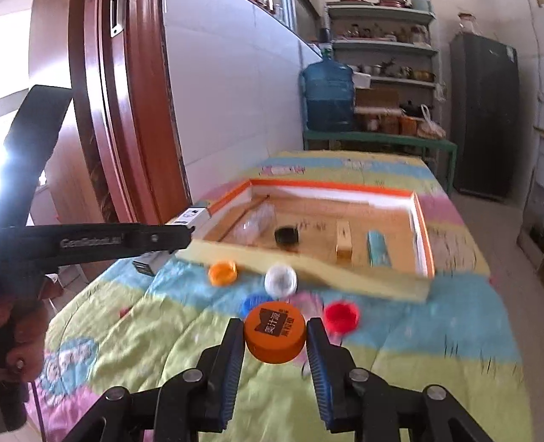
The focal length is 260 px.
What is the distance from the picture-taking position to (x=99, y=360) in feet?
0.58

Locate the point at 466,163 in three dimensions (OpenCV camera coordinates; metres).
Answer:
(1.648, -0.565, 1.746)

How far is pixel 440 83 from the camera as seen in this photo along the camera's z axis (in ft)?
5.55

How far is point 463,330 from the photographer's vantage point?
0.562 ft

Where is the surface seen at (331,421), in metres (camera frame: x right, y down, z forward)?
(0.016, 0.053, 0.053)

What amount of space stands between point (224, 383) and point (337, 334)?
15.1 centimetres

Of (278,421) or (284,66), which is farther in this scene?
(284,66)

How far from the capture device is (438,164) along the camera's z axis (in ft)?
7.04

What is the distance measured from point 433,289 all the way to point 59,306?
1.61 m

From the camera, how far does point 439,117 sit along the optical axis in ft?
6.12

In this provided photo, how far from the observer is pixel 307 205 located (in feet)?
1.41

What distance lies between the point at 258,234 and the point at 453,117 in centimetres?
242.5

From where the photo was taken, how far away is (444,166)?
214.4 cm

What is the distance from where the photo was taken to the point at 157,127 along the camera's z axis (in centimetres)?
41.1

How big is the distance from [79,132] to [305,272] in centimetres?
55.9

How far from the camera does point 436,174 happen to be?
85.54 inches

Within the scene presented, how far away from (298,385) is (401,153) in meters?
2.18

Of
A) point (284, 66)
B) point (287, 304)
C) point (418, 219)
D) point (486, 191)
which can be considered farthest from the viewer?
point (486, 191)

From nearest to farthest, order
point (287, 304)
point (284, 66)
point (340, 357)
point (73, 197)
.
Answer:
1. point (340, 357)
2. point (287, 304)
3. point (73, 197)
4. point (284, 66)

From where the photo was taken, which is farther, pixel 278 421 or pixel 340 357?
pixel 278 421

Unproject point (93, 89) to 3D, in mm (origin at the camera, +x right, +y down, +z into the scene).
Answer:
(-331, -264, 360)

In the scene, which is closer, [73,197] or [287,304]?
[287,304]

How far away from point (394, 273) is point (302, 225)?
0.553ft
